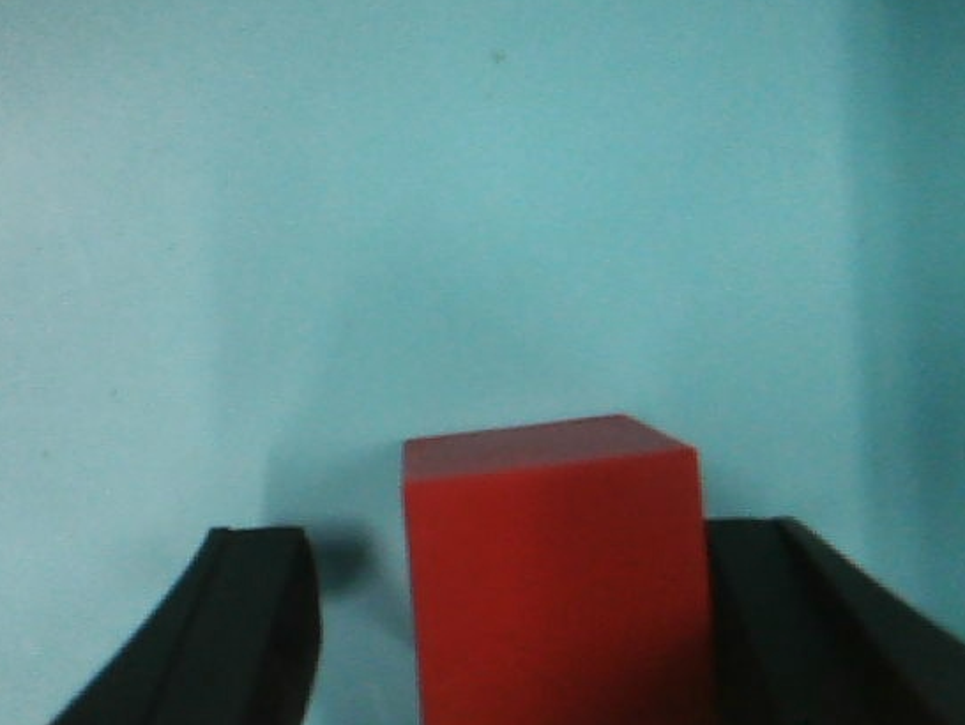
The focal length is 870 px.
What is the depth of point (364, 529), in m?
0.137
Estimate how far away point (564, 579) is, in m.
0.103
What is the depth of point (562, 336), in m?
0.140
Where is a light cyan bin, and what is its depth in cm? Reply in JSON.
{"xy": [297, 211], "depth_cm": 13.6}
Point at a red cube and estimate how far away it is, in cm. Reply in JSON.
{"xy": [557, 534], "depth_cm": 10.3}
